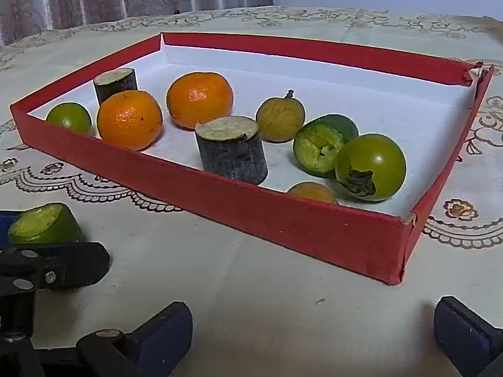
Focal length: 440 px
To slide the yellow fruit at (280, 116) toward the orange at (197, 97), which way should I push it, right or left, from the camera's view?
left
After swapping the green round fruit at (370, 168) with the yellow fruit at (280, 116), is the yellow fruit at (280, 116) on the right or left side of the green round fruit at (370, 168), as seen by the camera?
right
To help a person at the camera spot the orange at (197, 97), should I tell them it's right or left of the green round fruit at (370, 168)?
left
